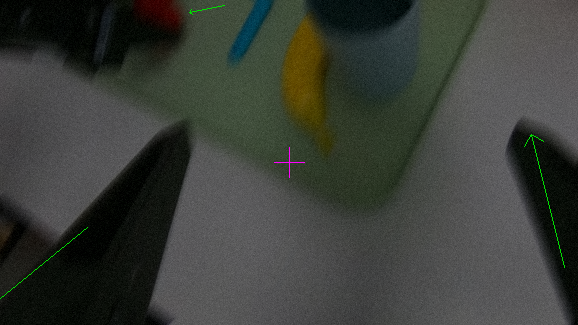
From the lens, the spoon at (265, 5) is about 38 cm away.
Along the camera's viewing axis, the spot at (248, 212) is 34 cm out.
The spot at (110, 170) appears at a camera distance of 39 cm.
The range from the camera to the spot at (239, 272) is 33 cm.
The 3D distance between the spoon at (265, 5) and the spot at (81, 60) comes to 16 cm.
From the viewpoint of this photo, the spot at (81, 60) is 32 cm away.
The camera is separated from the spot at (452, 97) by 32 cm.
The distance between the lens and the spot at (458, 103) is 32 cm.
